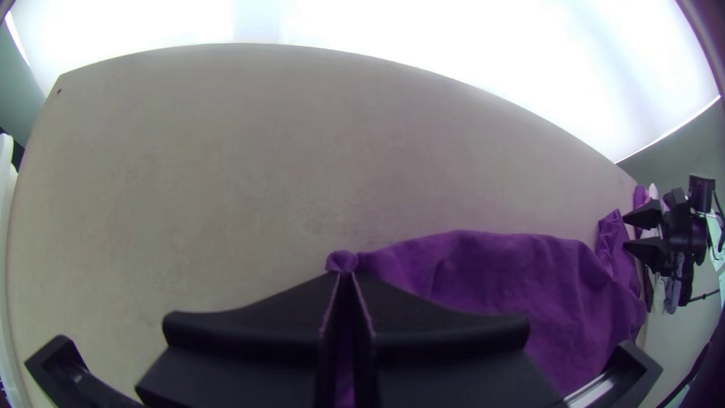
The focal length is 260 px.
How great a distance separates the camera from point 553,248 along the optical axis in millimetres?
159

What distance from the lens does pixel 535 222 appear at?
0.179 m

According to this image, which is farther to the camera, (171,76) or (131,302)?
(171,76)

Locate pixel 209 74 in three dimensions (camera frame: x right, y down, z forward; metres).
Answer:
(-0.092, -0.092, 0.144)

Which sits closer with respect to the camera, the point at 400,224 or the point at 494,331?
the point at 494,331

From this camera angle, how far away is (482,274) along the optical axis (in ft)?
0.472

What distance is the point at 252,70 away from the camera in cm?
15.2

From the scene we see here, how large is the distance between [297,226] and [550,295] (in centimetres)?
19.9

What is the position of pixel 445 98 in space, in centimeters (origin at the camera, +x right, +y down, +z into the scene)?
(8.3, -9.0, 18.7)

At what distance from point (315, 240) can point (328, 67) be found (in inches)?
4.82

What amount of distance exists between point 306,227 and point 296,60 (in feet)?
0.394

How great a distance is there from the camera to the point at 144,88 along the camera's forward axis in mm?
130

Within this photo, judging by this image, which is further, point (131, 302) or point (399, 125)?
point (399, 125)

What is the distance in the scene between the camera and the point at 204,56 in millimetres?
147

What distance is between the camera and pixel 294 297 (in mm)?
70

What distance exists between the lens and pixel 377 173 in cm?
15.2

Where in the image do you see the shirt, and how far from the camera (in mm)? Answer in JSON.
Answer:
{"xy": [482, 264], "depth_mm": 144}

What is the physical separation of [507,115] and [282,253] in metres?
0.237
